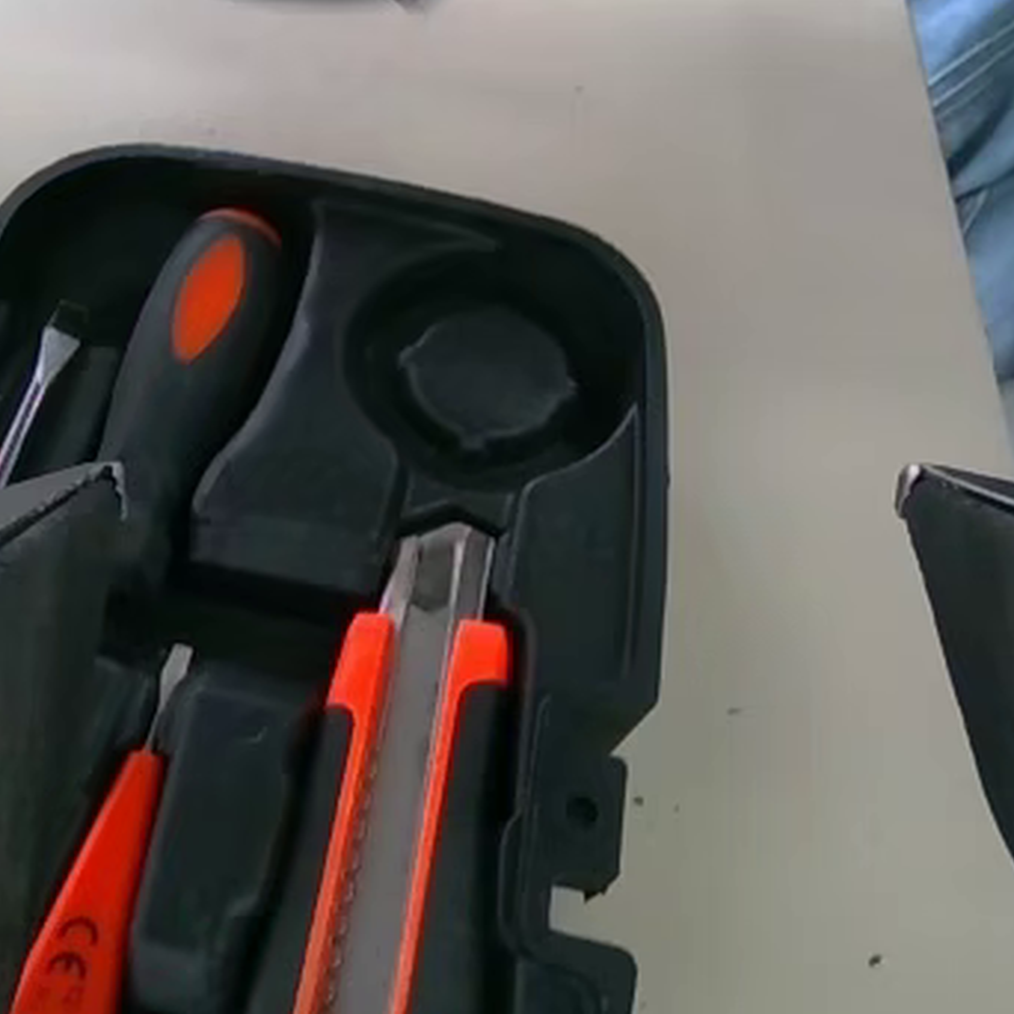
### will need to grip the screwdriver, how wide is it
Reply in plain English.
It measures about 0.024 m.

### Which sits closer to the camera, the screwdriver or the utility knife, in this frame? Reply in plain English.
The utility knife, by the look of it.

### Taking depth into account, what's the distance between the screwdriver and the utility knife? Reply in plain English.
Around 0.094 m, point to point.

